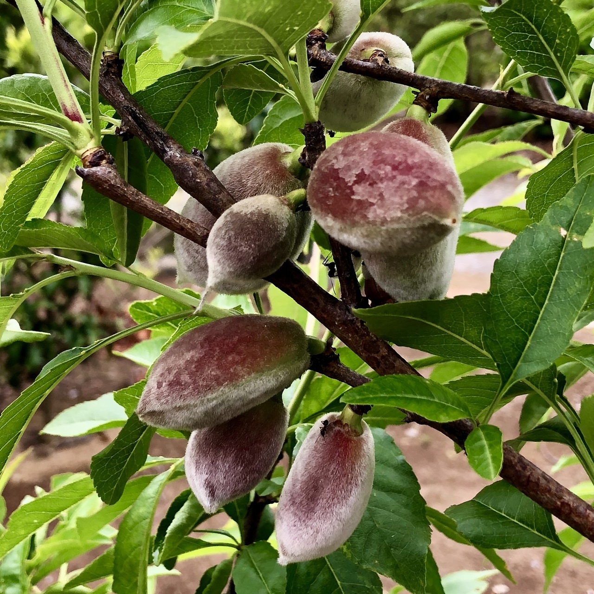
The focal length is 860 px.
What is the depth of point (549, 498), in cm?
18.4
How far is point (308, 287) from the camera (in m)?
0.20
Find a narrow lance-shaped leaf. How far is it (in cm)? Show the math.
Pixel: (410, 397)
Edges: (345, 392), (468, 407)
Apparent size = sqrt((468 - 345)^2 + (407 - 392)^2) = 124 px
True size ≈ 2.4 cm
Depth = focal length * true size / apparent size = 860 * 2.4 / 124 = 16.6 cm
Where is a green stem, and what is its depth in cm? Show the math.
Pixel: (142, 284)
Edges: (44, 255), (235, 314)
Apparent size = sqrt((235 - 44)^2 + (314 - 255)^2) = 200 px
True size ≈ 5.2 cm
Depth = focal length * true size / apparent size = 860 * 5.2 / 200 = 22.4 cm
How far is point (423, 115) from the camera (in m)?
0.19
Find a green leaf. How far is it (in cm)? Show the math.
Pixel: (434, 326)
Edges: (354, 313), (481, 335)
Apparent size = sqrt((481 - 354)^2 + (335 - 313)^2) = 129 px
True size ≈ 2.8 cm
Depth = focal length * true size / apparent size = 860 * 2.8 / 129 = 18.7 cm
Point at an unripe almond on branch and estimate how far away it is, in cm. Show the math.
Pixel: (222, 371)
Edges: (136, 411), (305, 334)
Apparent size = sqrt((305 - 136)^2 + (411 - 334)^2) = 186 px
True size ≈ 4.0 cm
Depth = focal length * true size / apparent size = 860 * 4.0 / 186 = 18.5 cm
